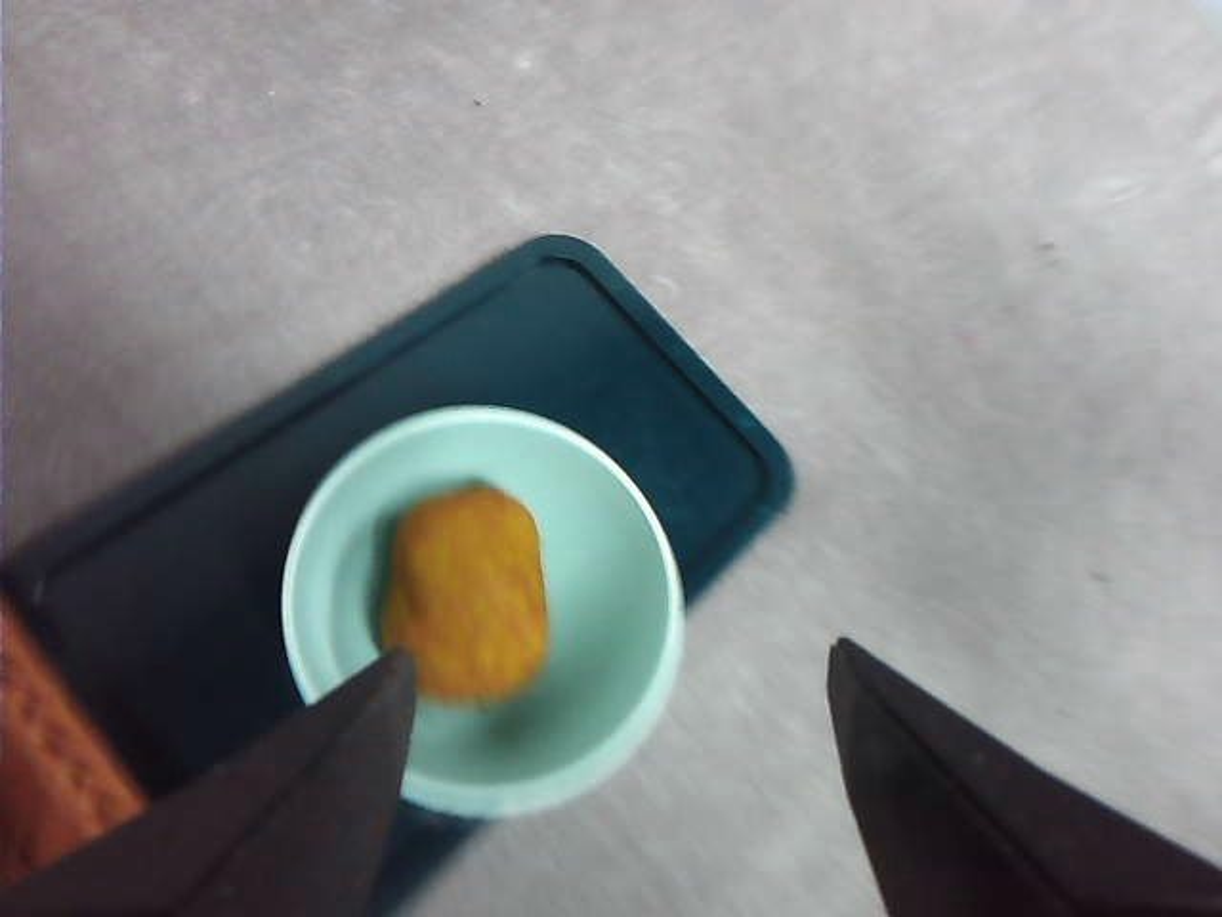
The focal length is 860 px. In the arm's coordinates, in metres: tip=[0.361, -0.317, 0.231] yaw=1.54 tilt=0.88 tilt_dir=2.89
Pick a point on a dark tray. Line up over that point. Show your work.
Dark tray: at (149, 597)
Going straight down, the gripper lands at: (499, 800)
Error right in the image ≈ -0.114 m
Error up in the image ≈ 0.065 m
Image right, in the arm's axes = (cos(yaw), sin(yaw)) = (cos(1.54), sin(1.54)) = (0.031, 1.000)
Image up, in the arm's axes = (-sin(yaw), cos(yaw)) = (-1.000, 0.031)
Move = error right · image right + error up · image up = -0.114 · (0.031, 1.000) + 0.065 · (-1.000, 0.031) = (-0.069, -0.112) m
New position = tip + move = (0.361, -0.317) + (-0.069, -0.112) = (0.292, -0.429) m
Distance to move = √((-0.069)² + (-0.112)²) = 0.132 m
Lined up before moving (within 0.02 m)? 0.132 ≥ 0.02, so no
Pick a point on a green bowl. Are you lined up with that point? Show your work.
Green bowl: at (516, 755)
Going straight down, the gripper lands at: (499, 800)
Error right in the image ≈ 0.007 m
Error up in the image ≈ 0.016 m
Image right, in the arm's axes = (cos(yaw), sin(yaw)) = (cos(1.54), sin(1.54)) = (0.031, 1.000)
Image up, in the arm's axes = (-sin(yaw), cos(yaw)) = (-1.000, 0.031)
Move = error right · image right + error up · image up = 0.007 · (0.031, 1.000) + 0.016 · (-1.000, 0.031) = (-0.016, 0.007) m
New position = tip + move = (0.361, -0.317) + (-0.016, 0.007) = (0.345, -0.310) m
Distance to move = √((-0.016)² + 0.007²) = 0.017 m
Lined up (within 0.02 m)? 0.017 < 0.02, so yes
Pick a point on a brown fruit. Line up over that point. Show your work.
Brown fruit: at (464, 606)
Going straight down, the gripper lands at: (499, 800)
Error right in the image ≈ -0.014 m
Error up in the image ≈ 0.059 m
Image right, in the arm's axes = (cos(yaw), sin(yaw)) = (cos(1.54), sin(1.54)) = (0.031, 1.000)
Image up, in the arm's axes = (-sin(yaw), cos(yaw)) = (-1.000, 0.031)
Move = error right · image right + error up · image up = -0.014 · (0.031, 1.000) + 0.059 · (-1.000, 0.031) = (-0.059, -0.012) m
New position = tip + move = (0.361, -0.317) + (-0.059, -0.012) = (0.302, -0.329) m
Distance to move = √((-0.059)² + (-0.012)²) = 0.060 m
Lined up before moving (within 0.02 m)? 0.060 ≥ 0.02, so no
